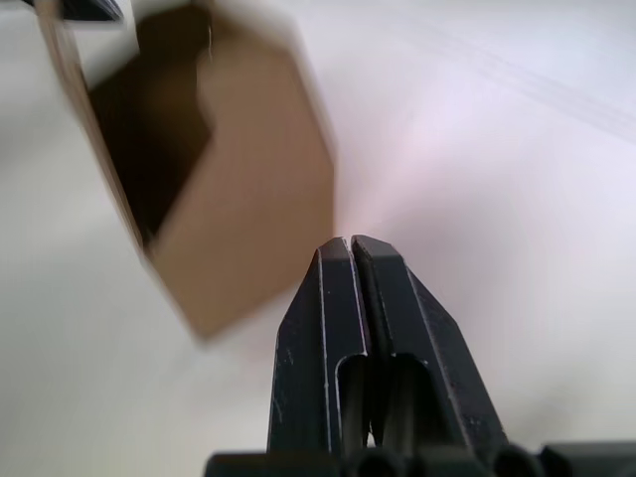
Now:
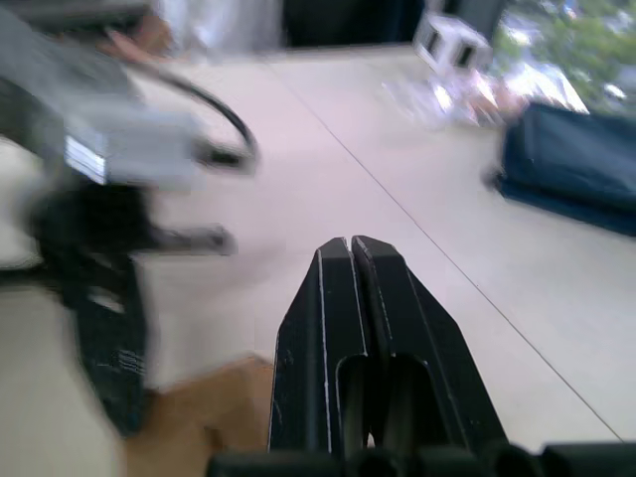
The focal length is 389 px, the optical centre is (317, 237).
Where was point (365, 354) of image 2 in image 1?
on the gripper
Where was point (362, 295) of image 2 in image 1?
on the gripper
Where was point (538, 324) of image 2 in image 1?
[464, 45]
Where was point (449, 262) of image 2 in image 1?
[367, 23]
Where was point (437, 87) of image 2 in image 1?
out of view
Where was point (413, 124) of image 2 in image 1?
out of view
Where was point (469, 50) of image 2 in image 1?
out of view
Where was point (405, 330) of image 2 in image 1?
on the gripper
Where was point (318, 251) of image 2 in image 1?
on the gripper
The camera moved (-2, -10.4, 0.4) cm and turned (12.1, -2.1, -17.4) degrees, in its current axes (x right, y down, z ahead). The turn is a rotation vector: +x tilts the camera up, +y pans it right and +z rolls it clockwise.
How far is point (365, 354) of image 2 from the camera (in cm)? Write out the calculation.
Match in image 1: it moves with the camera, so can't triangulate
Depth by eye ≈ 6.0 cm
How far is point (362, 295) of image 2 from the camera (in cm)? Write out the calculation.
Match in image 1: it moves with the camera, so can't triangulate
Depth by eye ≈ 7.2 cm
